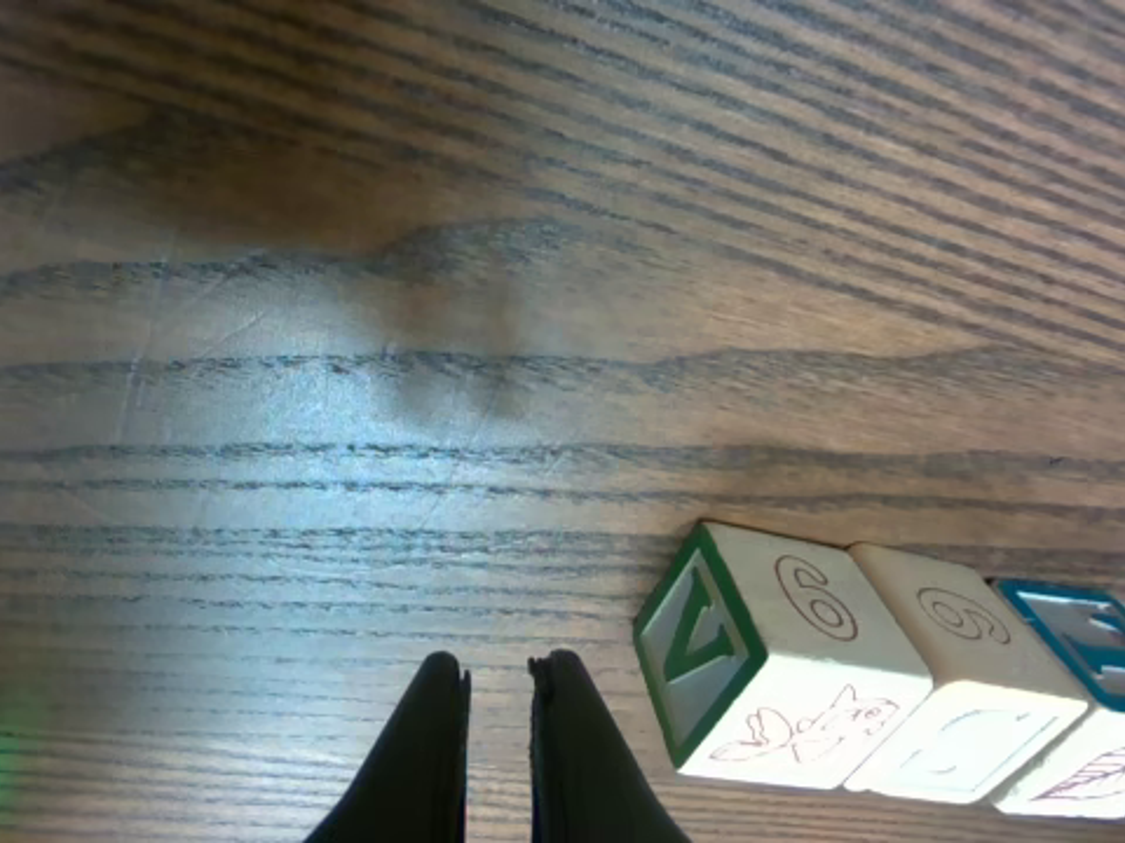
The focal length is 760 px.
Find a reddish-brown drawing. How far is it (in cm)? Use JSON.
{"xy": [802, 581], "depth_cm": 12.2}
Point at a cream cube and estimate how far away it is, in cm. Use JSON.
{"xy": [1006, 701], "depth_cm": 11.5}
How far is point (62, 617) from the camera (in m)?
0.127
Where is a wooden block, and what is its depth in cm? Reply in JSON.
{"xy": [786, 677], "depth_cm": 10.6}
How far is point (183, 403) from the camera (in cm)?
10.7
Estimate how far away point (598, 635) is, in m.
0.143
